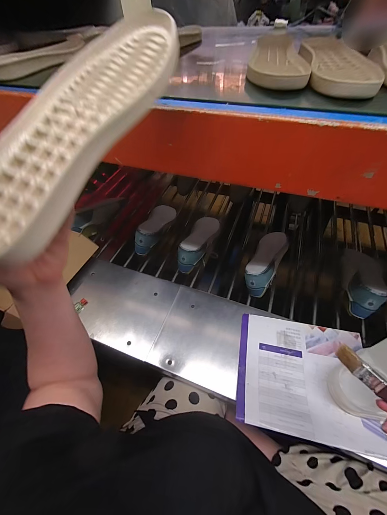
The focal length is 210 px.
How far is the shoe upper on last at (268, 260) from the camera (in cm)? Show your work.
Edges: (281, 232), (249, 294)
Real size ~ 23.2 cm
Size in pixels = sqrt((281 - 249)**2 + (294 - 232)**2) = 70 px
Depth = focal length * real size / size in pixels = 210 * 23.2 / 70 = 69.6 cm
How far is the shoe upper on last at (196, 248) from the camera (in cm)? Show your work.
Edges: (216, 219), (178, 270)
Real size ~ 23.4 cm
Size in pixels = sqrt((216 - 178)**2 + (270 - 219)**2) = 64 px
Depth = focal length * real size / size in pixels = 210 * 23.4 / 64 = 76.8 cm
